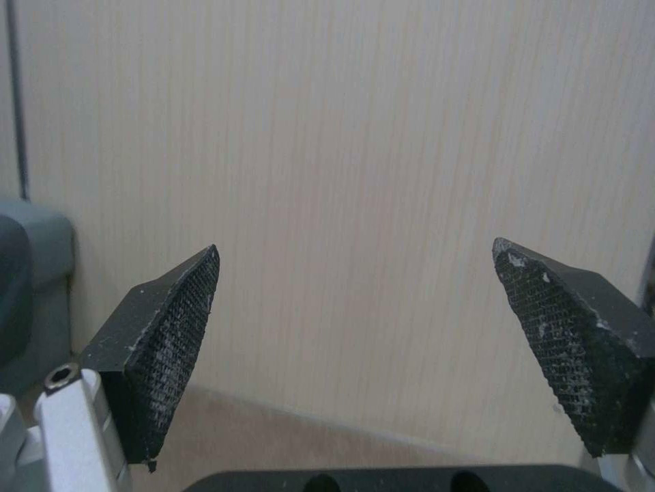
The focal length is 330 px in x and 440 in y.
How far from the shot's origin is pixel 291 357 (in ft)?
2.25

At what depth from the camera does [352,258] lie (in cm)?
63.4

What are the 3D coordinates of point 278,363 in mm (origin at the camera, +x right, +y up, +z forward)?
(-105, -177, 688)

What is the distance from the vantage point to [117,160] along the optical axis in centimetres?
63.8

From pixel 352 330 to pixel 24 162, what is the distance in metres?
0.72

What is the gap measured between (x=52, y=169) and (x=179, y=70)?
0.32 m

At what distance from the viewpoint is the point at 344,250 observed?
633mm

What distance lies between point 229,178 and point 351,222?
0.784 ft

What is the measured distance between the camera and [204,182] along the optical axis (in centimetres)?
63.9

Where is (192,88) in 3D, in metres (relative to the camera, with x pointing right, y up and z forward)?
(-0.250, 0.223, 0.607)

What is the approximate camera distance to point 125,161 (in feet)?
2.10

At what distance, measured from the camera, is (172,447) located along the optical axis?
595mm

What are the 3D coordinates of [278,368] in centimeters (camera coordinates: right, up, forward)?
(-10.5, -18.5, 69.0)

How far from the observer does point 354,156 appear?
0.60 metres

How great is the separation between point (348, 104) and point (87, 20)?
0.50 metres

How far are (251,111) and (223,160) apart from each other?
8.8 centimetres

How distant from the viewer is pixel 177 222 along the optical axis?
65.9 centimetres

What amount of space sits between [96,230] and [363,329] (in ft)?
1.85
